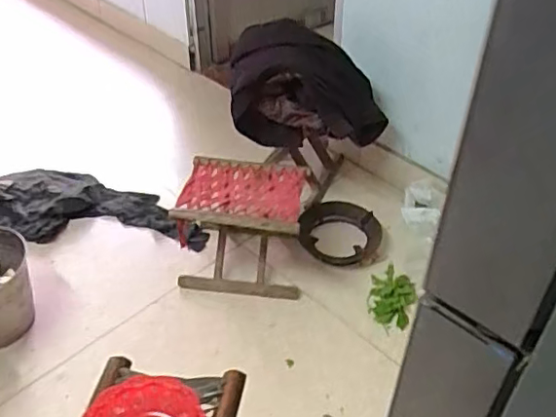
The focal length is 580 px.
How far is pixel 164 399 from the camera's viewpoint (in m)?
0.994

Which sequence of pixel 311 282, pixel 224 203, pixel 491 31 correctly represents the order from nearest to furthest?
pixel 491 31
pixel 224 203
pixel 311 282

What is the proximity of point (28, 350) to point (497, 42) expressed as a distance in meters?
1.535

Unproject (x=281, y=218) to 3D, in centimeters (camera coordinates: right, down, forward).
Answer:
(1.1, 2.6, 151.6)

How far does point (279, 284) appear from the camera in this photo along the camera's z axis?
1725 mm

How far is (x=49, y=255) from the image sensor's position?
1753 mm

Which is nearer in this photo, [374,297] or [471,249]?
[471,249]

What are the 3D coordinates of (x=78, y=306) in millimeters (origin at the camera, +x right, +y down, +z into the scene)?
(-555, 271, 1666)

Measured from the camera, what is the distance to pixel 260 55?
1.602 meters

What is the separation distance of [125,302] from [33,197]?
1.615ft

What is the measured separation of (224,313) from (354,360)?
0.362 meters

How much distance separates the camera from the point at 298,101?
167.1 cm

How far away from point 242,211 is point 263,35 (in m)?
0.487

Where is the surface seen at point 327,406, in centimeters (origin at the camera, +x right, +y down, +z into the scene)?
(11.8, 46.6, 139.5)

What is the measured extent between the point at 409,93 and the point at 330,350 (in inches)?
34.82

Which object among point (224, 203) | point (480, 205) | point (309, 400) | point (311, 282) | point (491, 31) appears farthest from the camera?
point (311, 282)

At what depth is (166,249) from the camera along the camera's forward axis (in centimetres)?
179.2

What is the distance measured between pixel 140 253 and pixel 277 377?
582 mm

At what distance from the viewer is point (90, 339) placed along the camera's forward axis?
1602mm

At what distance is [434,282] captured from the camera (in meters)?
0.435

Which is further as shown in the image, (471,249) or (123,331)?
(123,331)

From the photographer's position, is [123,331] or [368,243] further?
[368,243]

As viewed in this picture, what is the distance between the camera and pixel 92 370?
1.459 m
